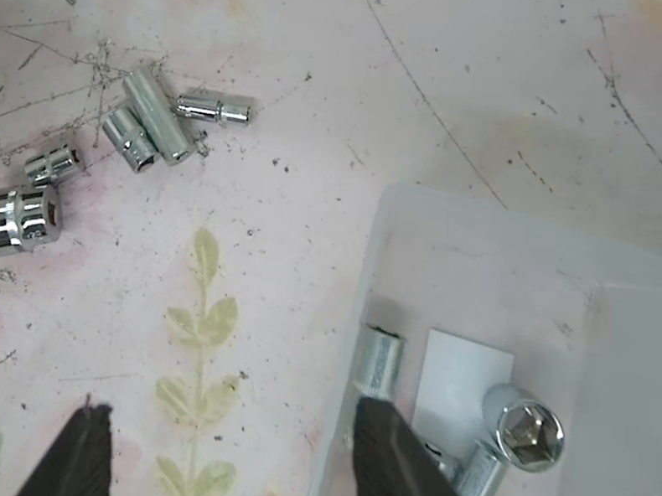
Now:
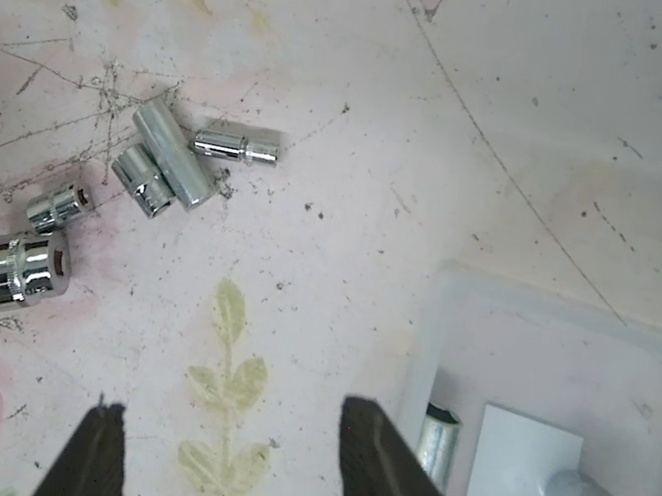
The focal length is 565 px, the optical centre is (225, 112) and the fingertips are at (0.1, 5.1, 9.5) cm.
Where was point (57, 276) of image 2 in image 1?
[50, 225]
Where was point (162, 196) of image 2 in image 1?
[147, 151]
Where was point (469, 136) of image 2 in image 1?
[413, 98]
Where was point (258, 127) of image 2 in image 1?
[233, 94]
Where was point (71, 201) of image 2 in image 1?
[65, 158]
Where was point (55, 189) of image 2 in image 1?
[51, 149]
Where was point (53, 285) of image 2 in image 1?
[47, 232]
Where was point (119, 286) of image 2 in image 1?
[105, 237]
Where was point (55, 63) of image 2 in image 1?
[54, 42]
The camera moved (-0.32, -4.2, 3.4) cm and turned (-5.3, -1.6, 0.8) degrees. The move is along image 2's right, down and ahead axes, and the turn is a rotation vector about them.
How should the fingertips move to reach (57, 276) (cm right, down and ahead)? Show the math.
In image 1: (50, 225)
Lens distortion: small
Corrected for the turn = (50, 225) rotated by (5.3, 1.6, -0.8) degrees = (71, 173)
Parallax in y = 173 - 276 = -103 px
Pixels from centre = 173 - 112 = 61 px
Depth = (focal length * move down - pixels from centre * move ahead) / parallax = (565 * (-4.2) - 61 * 3.4) / (-103) = (-2373 - 207.4) / (-103) = -2580.4 / (-103) = 25.1 cm
Right of the camera ≈ -7.4 cm
Down from the camera ≈ 6.8 cm
From the fingertips = (right, down, depth) - fingertips = (-7.4, 6.8, 25.1) - (0.1, 5.1, 9.5) = (-7.5, 1.7, 15.6) cm
Between the fingers? no
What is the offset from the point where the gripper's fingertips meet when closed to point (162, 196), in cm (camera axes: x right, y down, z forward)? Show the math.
In image 1: (147, 151)
Lens distortion: small
Corrected for the turn = (147, 151) rotated by (5.3, 1.6, -0.8) degrees = (163, 100)
Parallax in y = 100 - 196 = -96 px
Pixels from centre = 100 - 112 = -12 px
Depth = (focal length * move down - pixels from centre * move ahead) / parallax = (565 * (-4.2) - (-12) * 3.4) / (-96) = (-2373 - (-40.8)) / (-96) = -2332.2 / (-96) = 24.3 cm
Right of the camera ≈ -2.7 cm
Down from the camera ≈ 3.4 cm
From the fingertips = (right, down, depth) - fingertips = (-2.7, 3.4, 24.3) - (0.1, 5.1, 9.5) = (-2.8, -1.7, 14.8) cm
Between the fingers? no
